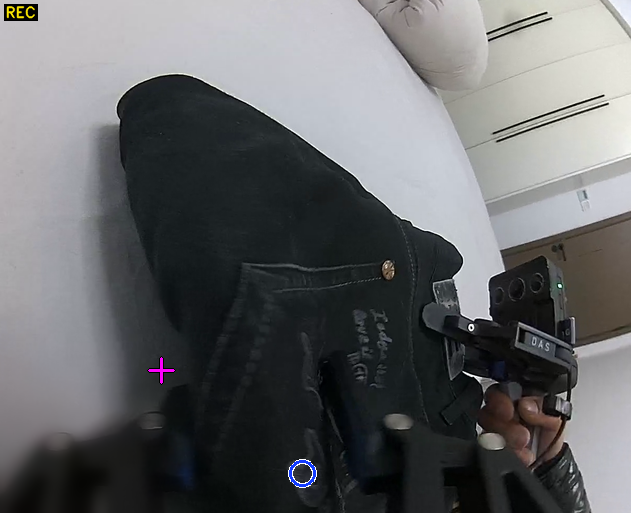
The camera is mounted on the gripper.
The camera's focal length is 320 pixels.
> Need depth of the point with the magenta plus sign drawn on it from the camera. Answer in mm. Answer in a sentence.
The distance from the camera to the point with the magenta plus sign drawn on it is 96 millimetres.
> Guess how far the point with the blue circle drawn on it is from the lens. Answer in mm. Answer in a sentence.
From the look of it, the point with the blue circle drawn on it is 73 millimetres from the camera.
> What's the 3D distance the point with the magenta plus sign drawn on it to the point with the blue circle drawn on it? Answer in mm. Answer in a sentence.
The distance separating the point with the magenta plus sign drawn on it and the point with the blue circle drawn on it is roughly 57 millimetres.
